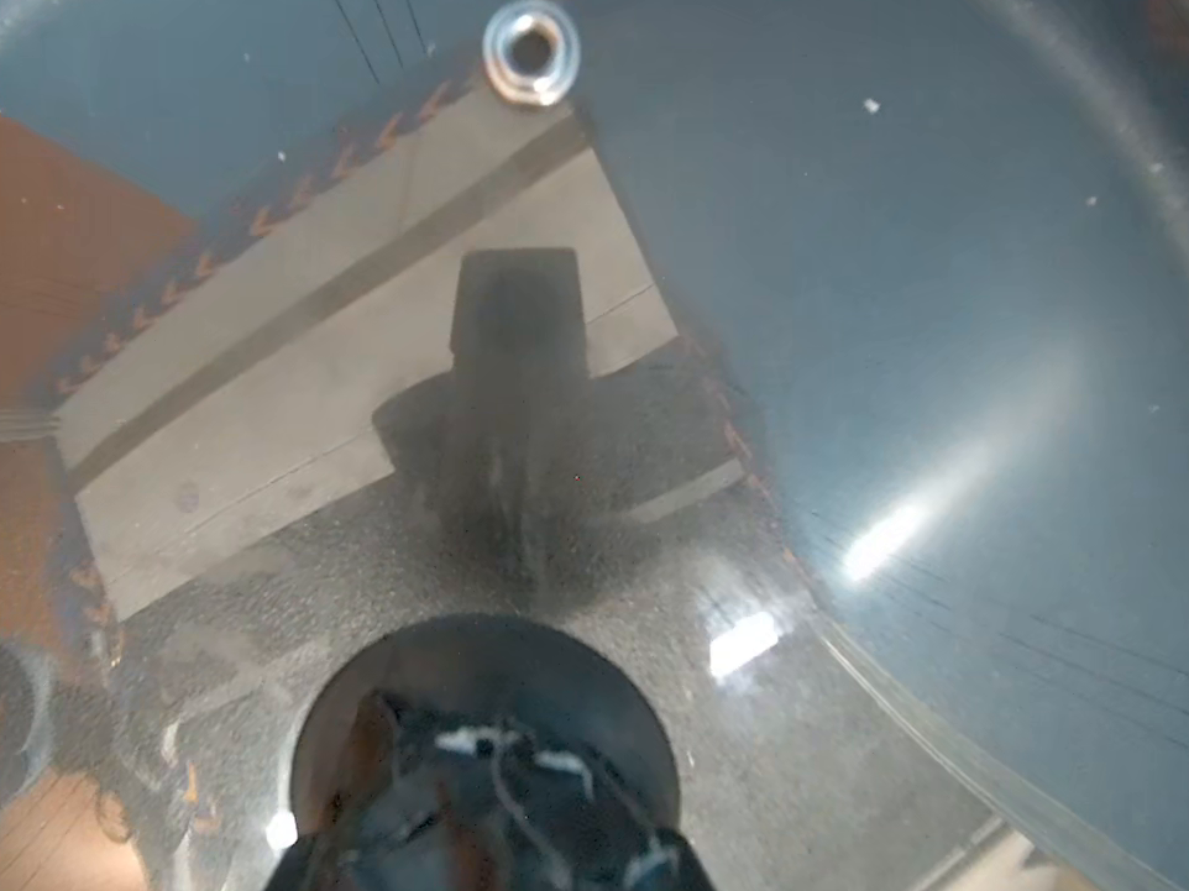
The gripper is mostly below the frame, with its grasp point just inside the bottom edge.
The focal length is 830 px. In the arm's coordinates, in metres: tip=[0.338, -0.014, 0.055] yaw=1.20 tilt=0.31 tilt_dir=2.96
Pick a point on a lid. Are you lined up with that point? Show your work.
Lid: at (627, 163)
Spot straight below the gripper: (509, 710)
Offset right in the image ≈ 0.016 m
Offset up in the image ≈ 0.078 m
Image right, in the arm's axes = (cos(yaw), sin(yaw)) = (cos(1.20), sin(1.20)) = (0.362, 0.932)
Image up, in the arm's axes = (-sin(yaw), cos(yaw)) = (-0.932, 0.362)
Move = offset right × image right + offset up × image up = 0.016 × (0.362, 0.932) + 0.078 × (-0.932, 0.362) = (-0.067, 0.043) m
Goal = tip + move = (0.338, -0.014) + (-0.067, 0.043) = (0.271, 0.029) m
Length of the move = √((-0.067)² + 0.043²) = 0.080 m
Lined up (within 0.02 m)? 0.080 ≥ 0.02, so no
